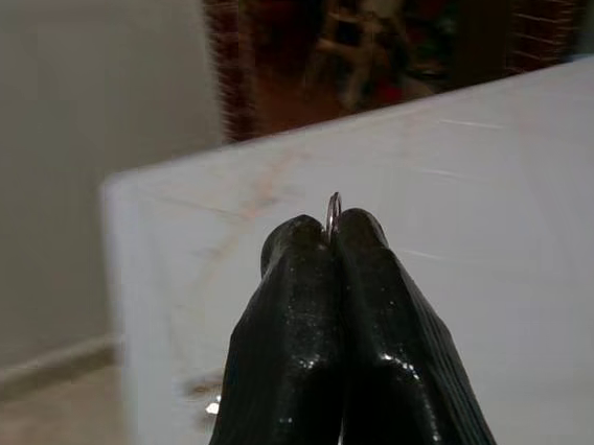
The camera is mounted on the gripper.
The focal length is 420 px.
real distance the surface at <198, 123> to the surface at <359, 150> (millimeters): 563
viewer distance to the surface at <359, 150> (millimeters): 410
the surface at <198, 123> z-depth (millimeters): 886
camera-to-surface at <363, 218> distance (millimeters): 92
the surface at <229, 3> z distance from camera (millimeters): 787
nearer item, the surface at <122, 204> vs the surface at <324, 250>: surface at <324, 250>
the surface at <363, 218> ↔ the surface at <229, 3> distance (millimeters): 820
